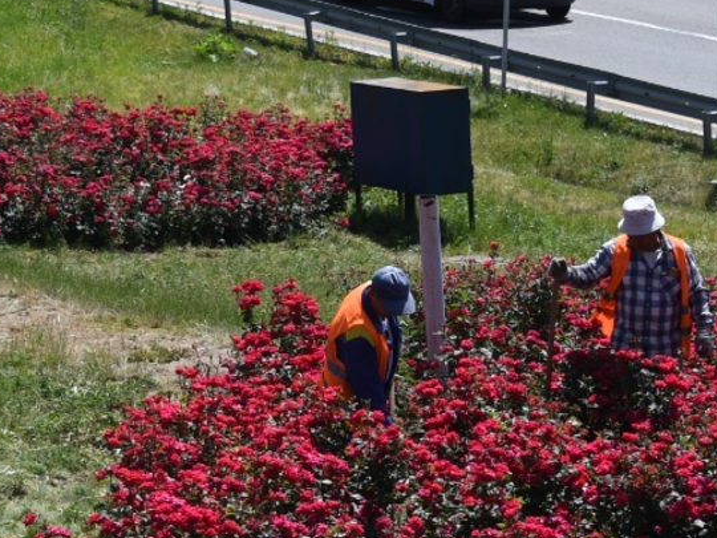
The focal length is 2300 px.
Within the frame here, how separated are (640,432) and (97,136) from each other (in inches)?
375

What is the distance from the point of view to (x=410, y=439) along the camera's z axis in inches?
442

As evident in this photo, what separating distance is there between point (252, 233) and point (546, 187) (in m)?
3.54

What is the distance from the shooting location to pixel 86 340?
14479 mm

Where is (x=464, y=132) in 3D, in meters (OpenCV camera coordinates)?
(0.65, -0.85, 14.34)

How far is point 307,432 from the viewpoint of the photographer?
10.8 metres

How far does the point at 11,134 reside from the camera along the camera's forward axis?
2028 cm

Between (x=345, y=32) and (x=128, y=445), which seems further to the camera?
(x=345, y=32)

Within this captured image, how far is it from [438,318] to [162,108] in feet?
31.6

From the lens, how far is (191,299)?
15919mm

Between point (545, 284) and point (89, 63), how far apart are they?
15.3 m

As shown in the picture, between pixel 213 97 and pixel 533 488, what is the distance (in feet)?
51.0

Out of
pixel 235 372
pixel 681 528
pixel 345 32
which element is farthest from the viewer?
pixel 345 32

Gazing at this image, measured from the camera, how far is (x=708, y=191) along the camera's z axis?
72.7 ft

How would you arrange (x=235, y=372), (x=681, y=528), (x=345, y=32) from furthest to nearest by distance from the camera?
(x=345, y=32) > (x=235, y=372) > (x=681, y=528)

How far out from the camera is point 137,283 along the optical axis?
16.5m

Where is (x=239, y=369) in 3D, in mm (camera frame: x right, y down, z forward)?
(-654, 554, 12596)

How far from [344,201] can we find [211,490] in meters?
10.2

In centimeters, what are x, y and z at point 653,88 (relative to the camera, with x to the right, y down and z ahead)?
(303, -185, 2394)

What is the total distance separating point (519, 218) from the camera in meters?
19.3

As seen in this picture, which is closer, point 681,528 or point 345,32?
point 681,528

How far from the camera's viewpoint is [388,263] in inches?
706

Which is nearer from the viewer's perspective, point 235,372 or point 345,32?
point 235,372
